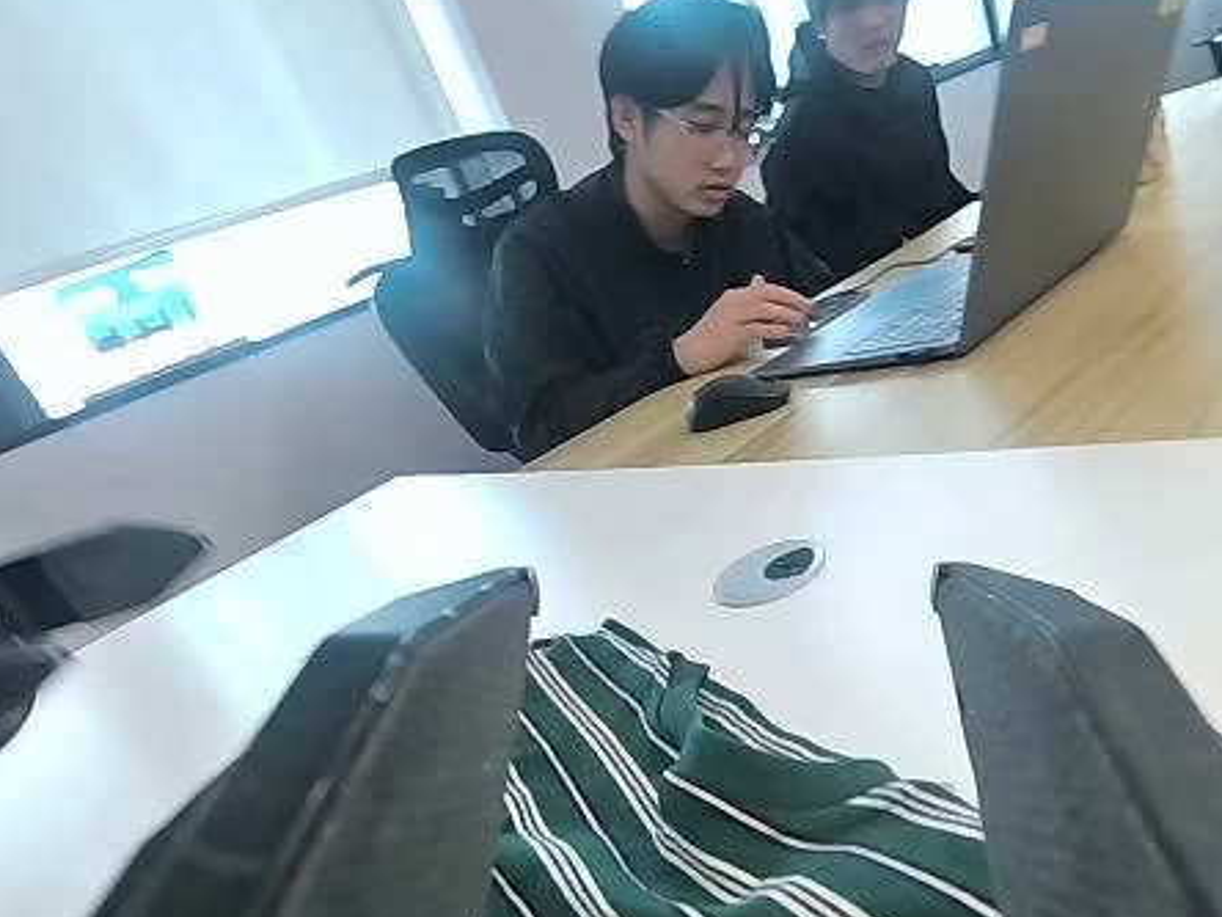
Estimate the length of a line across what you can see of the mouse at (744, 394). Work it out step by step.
Physical size ≈ 8.4 cm
Opposite edges: (690, 412), (778, 383)
Size in pixels = sqrt((778 - 690)^2 + (412 - 383)^2) = 93 px
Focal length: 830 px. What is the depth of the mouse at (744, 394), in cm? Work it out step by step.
Depth = focal length * physical size / size in pixels = 830 * 8.4 / 93 = 75.0 cm
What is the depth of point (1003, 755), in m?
0.083
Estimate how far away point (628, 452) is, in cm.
78.6
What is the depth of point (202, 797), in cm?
6.0
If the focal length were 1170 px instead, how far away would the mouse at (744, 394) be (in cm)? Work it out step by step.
Depth = focal length * physical size / size in pixels = 1170 * 8.4 / 93 = 105.7 cm
